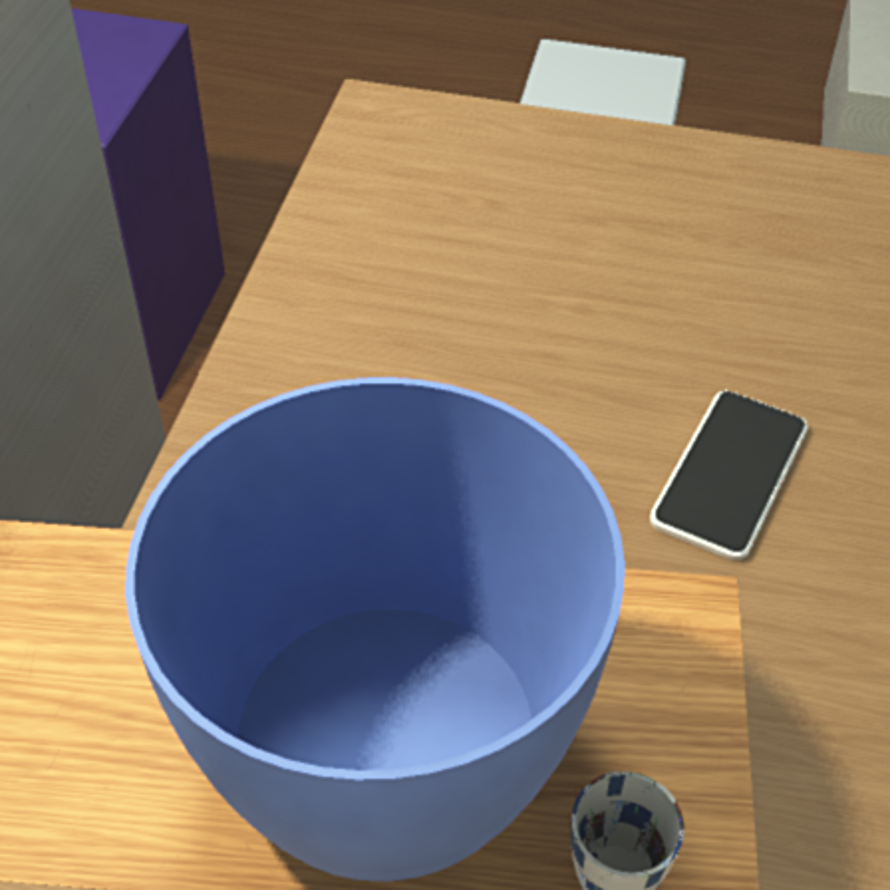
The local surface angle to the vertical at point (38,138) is 0 deg.
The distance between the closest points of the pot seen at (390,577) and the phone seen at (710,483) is 14.5 centimeters.
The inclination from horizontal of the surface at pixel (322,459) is 83 deg.
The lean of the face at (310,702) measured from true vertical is 90 deg.
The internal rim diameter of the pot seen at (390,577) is 24.8 centimeters.
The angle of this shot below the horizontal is 48 deg.
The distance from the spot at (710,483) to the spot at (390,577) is 25.1 centimeters.
